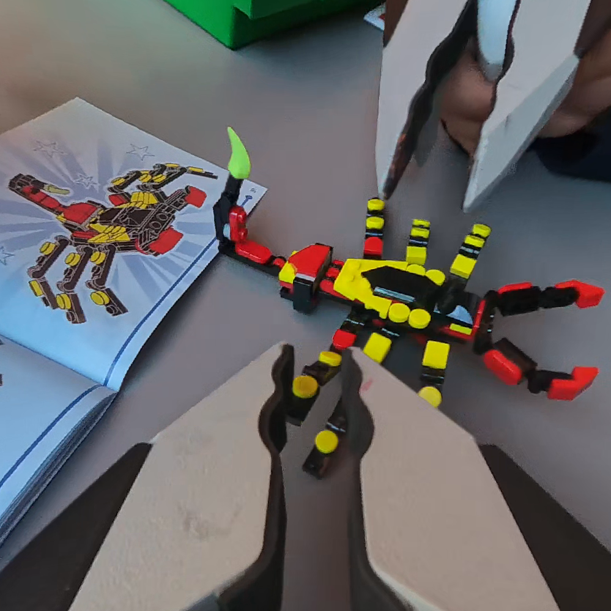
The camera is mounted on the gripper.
Which object, the green stinger at (238, 155) or point (461, 580), has more distance to the camera?

the green stinger at (238, 155)

Report the depth value at point (38, 545). No need to be exact.

7 centimeters

Estimate the distance that separates point (589, 417) and the green stinger at (238, 155). No need to be exact.

19 centimeters

Report the depth value at point (191, 123). No need to be exact.

28 centimeters

how far is point (191, 123) from point (93, 133) in real life
No need to be exact.

5 centimeters

From point (280, 98), how far is point (174, 303)? No need to be exact.

17 centimeters

